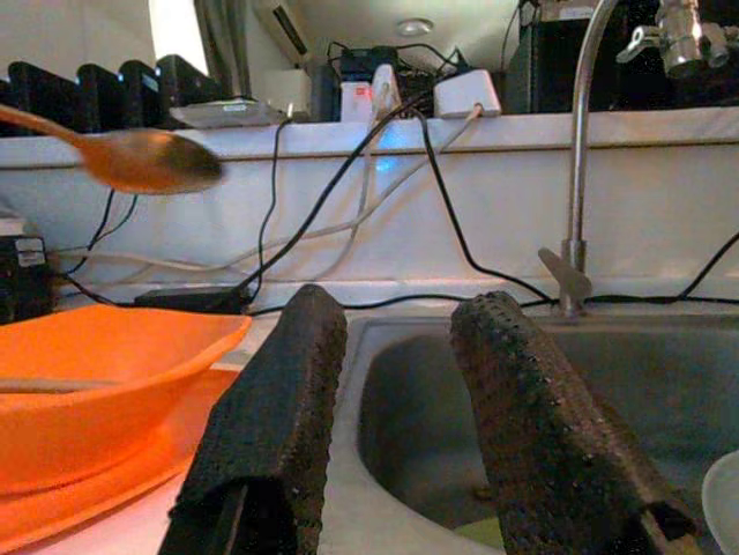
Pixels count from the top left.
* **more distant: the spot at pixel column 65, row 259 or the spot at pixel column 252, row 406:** The spot at pixel column 65, row 259.
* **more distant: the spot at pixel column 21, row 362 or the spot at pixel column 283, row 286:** The spot at pixel column 283, row 286.
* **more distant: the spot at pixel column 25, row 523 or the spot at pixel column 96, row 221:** The spot at pixel column 96, row 221.
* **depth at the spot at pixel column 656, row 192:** 56.2 cm.
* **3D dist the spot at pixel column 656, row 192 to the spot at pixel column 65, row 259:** 76.4 cm.
